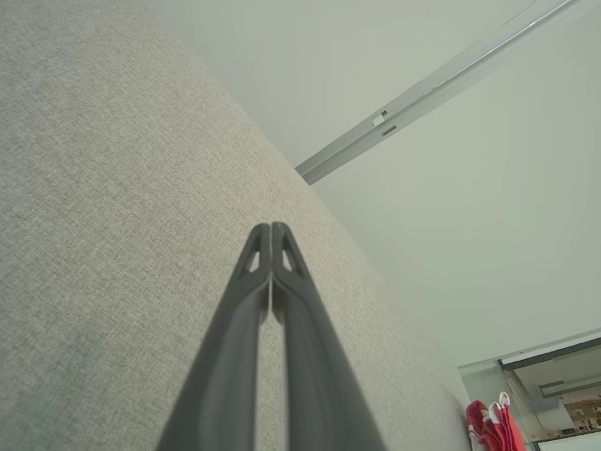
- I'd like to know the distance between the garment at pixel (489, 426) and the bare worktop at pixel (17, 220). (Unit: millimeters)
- 627 millimeters
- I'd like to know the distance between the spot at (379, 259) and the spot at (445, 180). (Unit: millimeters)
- 298 millimeters
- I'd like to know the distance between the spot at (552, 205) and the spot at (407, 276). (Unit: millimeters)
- 401 millimeters
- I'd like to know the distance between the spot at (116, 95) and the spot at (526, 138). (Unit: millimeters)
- 825 millimeters
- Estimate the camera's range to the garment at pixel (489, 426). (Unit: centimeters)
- 48.6 centimeters
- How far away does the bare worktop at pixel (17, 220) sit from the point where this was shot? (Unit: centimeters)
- 12.4 centimeters
